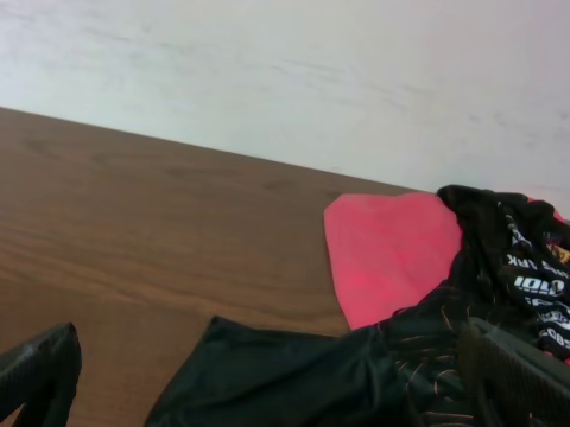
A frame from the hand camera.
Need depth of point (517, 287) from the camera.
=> 41.6 cm.
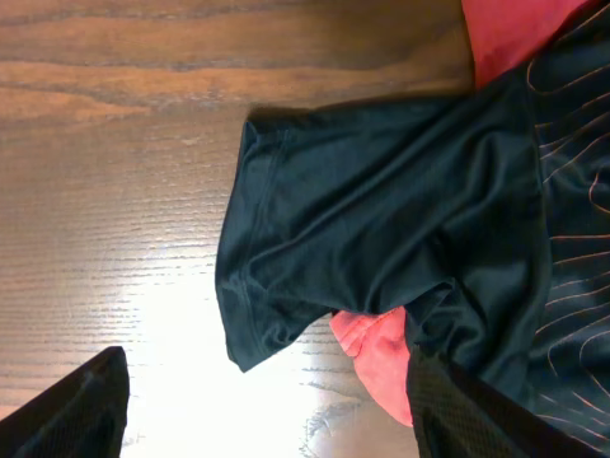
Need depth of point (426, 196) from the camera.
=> 22.4 cm.
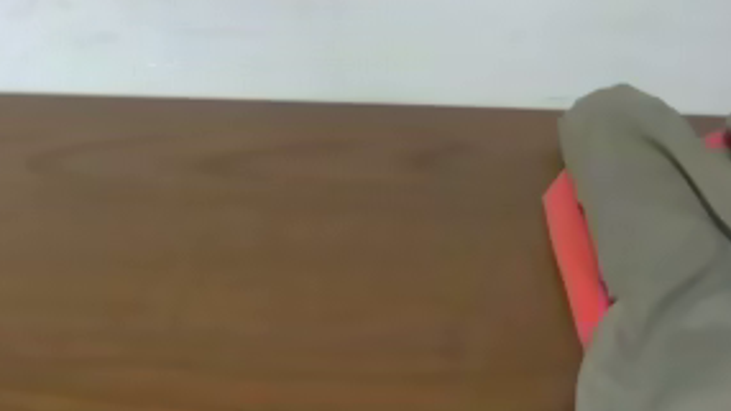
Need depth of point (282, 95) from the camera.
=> 59.9 cm.
